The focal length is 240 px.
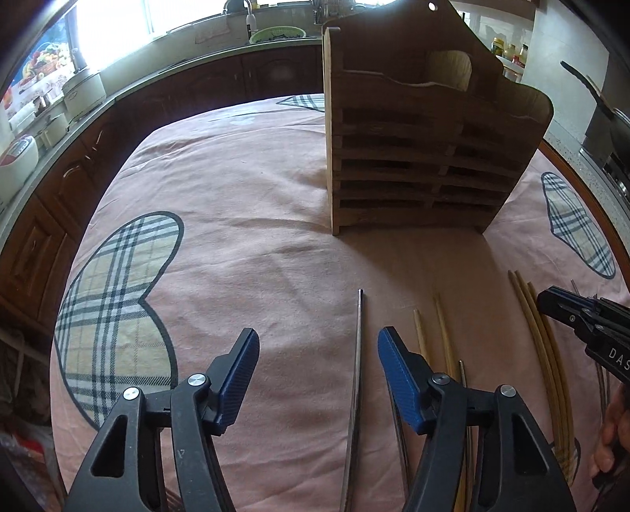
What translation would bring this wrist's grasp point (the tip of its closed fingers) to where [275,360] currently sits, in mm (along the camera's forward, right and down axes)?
(16, -25, 21)

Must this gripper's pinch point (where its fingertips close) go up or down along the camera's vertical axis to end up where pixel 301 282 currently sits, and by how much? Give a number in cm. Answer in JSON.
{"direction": "up", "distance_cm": 2.7}

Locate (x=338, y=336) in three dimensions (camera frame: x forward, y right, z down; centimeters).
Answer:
(15.4, 1.4, 4.2)

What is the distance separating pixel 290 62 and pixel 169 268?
3.963ft

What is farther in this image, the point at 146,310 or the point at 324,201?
the point at 324,201

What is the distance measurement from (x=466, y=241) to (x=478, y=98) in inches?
5.20

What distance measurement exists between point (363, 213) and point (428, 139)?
7.5cm

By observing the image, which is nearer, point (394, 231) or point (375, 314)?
point (375, 314)

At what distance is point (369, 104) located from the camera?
10.5 centimetres

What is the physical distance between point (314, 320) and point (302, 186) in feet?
0.435

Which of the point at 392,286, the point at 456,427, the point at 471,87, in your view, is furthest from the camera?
the point at 392,286

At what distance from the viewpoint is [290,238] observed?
0.195m

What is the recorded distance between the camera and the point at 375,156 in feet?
0.450

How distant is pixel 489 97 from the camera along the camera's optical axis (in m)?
0.090

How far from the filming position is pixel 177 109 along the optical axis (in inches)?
37.03

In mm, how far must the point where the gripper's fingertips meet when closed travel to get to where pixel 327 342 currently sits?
25

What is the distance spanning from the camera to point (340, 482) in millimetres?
105

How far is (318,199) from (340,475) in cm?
21.4

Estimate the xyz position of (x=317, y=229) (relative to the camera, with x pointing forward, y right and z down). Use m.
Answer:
(0.200, 0.001, -0.033)

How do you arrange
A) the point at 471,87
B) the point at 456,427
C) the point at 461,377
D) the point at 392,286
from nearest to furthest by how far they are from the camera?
1. the point at 456,427
2. the point at 471,87
3. the point at 461,377
4. the point at 392,286

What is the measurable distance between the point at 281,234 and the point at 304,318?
0.073m

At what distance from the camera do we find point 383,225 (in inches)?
7.98

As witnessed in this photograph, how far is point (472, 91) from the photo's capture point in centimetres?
8.9

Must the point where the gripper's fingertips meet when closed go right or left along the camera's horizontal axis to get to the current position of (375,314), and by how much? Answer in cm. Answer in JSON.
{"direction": "right", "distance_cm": 4.0}

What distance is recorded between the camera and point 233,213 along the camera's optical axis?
213 millimetres

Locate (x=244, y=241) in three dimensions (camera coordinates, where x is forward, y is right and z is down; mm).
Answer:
(195, -58, -23)

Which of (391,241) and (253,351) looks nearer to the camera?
(253,351)
